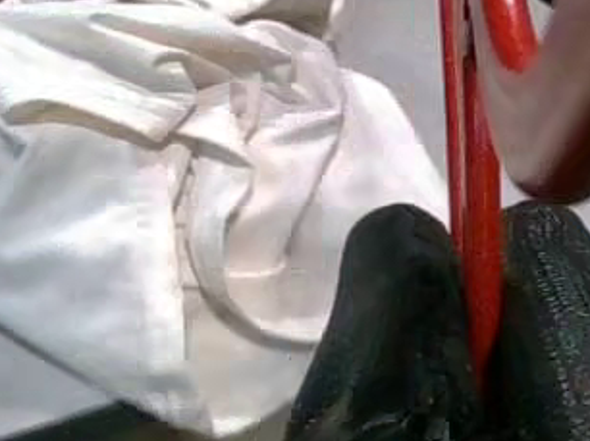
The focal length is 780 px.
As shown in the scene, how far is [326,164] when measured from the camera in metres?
0.280

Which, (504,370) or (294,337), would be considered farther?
(294,337)

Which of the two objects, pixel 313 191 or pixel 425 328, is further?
pixel 313 191

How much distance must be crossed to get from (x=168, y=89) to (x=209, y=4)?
0.052 metres

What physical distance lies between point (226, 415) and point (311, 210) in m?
0.071

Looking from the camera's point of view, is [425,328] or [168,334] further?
[168,334]

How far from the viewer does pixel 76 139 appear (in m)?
0.247

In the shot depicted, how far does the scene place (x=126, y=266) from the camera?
242mm

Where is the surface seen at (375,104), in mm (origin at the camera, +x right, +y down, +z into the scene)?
(32, -46, 311)

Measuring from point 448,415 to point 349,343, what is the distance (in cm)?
1.2

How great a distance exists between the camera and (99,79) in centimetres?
26.0

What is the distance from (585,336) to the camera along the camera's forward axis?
2.49 inches

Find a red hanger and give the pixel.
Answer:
(454, 2)

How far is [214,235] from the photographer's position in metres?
0.247

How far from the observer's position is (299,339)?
25.0 cm

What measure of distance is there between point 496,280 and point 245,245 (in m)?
0.183

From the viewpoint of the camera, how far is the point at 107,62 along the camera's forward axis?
26.2 cm

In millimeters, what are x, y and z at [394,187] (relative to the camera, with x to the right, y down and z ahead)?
(37, -12, 287)
